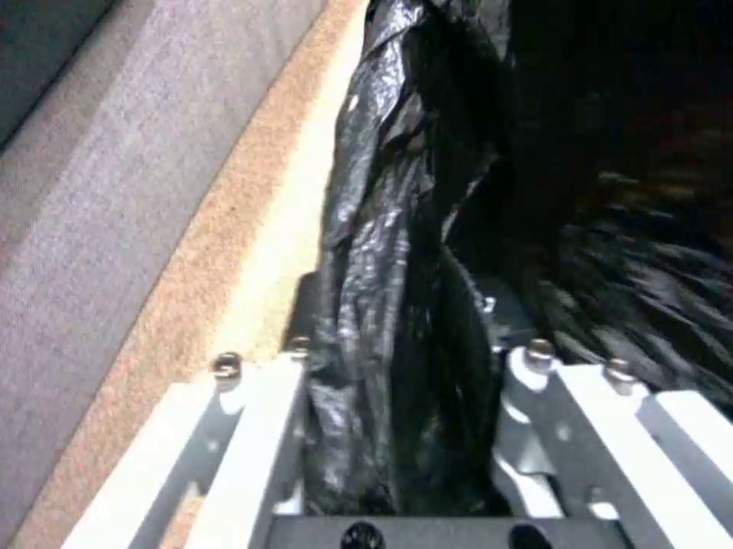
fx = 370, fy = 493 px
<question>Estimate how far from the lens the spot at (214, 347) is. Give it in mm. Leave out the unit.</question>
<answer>373</answer>
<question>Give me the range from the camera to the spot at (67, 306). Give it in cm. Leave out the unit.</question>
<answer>29.6</answer>
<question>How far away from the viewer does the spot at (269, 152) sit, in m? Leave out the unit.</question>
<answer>0.452</answer>
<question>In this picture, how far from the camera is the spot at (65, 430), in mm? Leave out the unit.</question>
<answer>324</answer>
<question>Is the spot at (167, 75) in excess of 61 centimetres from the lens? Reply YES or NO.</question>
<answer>NO</answer>
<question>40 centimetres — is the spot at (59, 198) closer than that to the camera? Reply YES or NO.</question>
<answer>YES</answer>
